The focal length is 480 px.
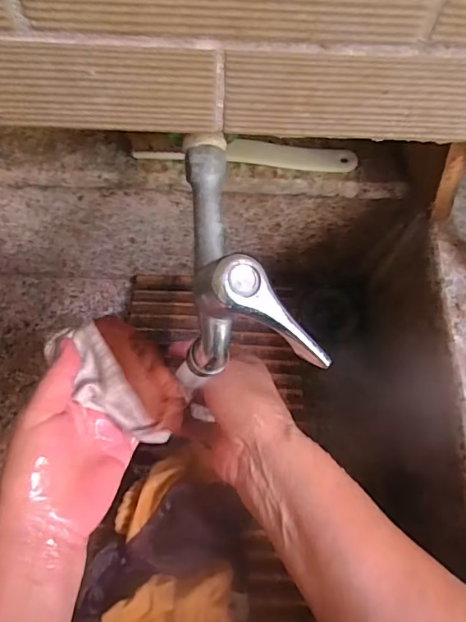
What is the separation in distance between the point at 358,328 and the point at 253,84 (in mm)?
370

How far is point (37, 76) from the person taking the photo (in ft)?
0.65

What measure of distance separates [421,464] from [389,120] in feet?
1.02

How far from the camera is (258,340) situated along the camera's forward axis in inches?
19.20

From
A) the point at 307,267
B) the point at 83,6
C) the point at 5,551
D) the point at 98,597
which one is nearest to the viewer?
the point at 83,6

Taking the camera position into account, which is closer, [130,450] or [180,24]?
[180,24]

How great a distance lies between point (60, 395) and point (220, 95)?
0.671 feet

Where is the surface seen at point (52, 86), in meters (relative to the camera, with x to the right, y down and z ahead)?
(-0.077, -0.095, 0.201)

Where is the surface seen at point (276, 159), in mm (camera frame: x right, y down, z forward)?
(33, -113, 356)

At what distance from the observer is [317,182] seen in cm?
35.5

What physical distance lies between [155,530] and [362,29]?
1.115 feet

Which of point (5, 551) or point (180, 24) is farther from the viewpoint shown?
point (5, 551)

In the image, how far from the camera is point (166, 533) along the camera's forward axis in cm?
35.4

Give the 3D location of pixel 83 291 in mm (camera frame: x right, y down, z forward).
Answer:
(-174, -22, 552)

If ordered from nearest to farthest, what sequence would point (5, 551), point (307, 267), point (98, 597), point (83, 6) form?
point (83, 6), point (5, 551), point (98, 597), point (307, 267)

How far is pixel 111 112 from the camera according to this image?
0.696ft

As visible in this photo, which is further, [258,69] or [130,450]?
[130,450]

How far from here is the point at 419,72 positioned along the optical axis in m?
0.20

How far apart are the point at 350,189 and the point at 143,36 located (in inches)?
8.47

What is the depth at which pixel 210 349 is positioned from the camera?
254 millimetres

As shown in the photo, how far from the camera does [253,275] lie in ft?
0.70

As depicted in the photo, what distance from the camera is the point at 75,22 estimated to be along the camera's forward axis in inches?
6.93

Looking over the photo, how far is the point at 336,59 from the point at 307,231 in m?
0.26
